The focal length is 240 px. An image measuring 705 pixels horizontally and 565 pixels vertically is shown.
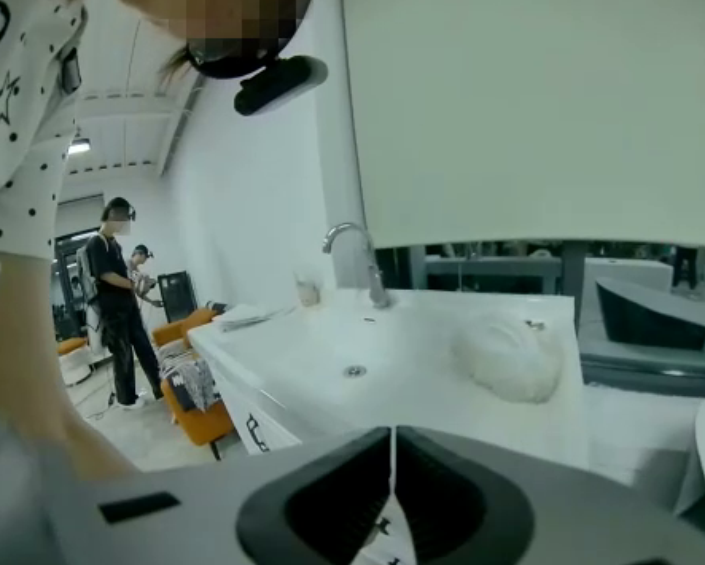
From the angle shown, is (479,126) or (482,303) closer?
(482,303)

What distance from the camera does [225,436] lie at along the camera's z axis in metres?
1.132

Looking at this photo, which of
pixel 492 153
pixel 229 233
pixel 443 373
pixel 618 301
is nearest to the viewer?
pixel 443 373

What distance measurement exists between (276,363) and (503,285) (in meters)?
1.187

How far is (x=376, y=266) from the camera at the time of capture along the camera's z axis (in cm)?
63.0

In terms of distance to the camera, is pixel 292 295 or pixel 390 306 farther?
pixel 292 295

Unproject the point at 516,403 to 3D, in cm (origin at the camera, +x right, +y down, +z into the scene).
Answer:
(19.6, 14.7, 22.7)

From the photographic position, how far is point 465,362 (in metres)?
0.318

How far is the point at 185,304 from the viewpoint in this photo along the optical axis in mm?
2933

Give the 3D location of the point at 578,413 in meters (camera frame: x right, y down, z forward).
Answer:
(0.236, 0.137, 0.163)

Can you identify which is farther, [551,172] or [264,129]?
[264,129]

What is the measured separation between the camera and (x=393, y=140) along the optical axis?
830 millimetres

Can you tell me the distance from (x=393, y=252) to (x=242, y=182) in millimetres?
955

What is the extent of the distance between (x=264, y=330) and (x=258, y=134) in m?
0.992

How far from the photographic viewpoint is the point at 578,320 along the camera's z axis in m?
0.537

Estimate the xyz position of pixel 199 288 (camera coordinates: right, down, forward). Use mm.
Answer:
(-1748, 45, 2608)

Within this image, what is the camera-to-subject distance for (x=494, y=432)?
0.648ft

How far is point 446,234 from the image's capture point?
76.5cm

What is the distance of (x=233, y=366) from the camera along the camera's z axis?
43.2 cm

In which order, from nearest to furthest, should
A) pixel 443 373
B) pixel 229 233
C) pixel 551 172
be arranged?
pixel 443 373, pixel 551 172, pixel 229 233

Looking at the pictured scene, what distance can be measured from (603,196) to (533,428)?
0.647 meters

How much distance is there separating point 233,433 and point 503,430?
4.699 feet

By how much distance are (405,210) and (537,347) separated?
0.710 meters
